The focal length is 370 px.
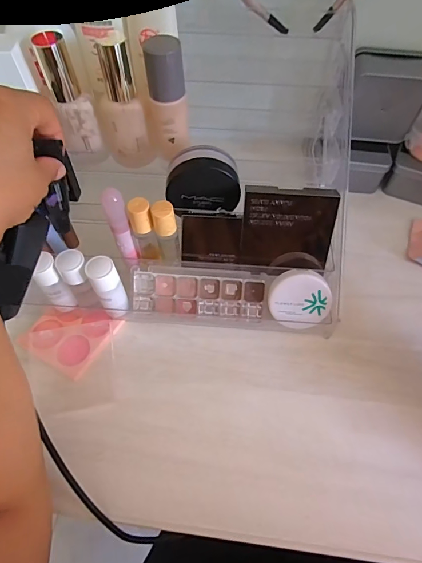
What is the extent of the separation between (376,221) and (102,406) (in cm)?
36.4

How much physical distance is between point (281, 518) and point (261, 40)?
0.436 m

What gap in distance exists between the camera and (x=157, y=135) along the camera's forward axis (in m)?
0.335

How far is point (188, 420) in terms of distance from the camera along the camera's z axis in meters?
0.323

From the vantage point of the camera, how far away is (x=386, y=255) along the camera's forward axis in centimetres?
41.4

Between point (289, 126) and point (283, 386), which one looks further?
point (289, 126)

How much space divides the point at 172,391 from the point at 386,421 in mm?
189

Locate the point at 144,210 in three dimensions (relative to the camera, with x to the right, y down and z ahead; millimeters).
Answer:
(-53, -57, 295)

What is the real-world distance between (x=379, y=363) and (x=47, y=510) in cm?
29.9

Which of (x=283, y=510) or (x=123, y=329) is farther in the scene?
(x=123, y=329)

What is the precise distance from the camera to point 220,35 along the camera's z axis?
1.222ft

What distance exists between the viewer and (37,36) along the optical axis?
0.305 m

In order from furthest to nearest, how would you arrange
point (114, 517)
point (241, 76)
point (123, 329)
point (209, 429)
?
point (241, 76)
point (123, 329)
point (209, 429)
point (114, 517)

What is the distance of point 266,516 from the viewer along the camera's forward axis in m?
0.281

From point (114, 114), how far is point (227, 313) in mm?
207

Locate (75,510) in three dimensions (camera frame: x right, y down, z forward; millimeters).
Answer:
(-104, 175, 282)

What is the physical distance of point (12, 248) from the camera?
221 millimetres

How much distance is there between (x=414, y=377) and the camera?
34.0 cm

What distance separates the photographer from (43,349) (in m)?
0.343

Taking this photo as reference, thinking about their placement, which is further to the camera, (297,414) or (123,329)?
(123,329)

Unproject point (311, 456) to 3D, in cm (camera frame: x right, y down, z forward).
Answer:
(8.2, 14.4, 30.3)

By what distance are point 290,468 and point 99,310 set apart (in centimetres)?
22.2

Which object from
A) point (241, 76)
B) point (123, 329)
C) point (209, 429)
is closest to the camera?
point (209, 429)
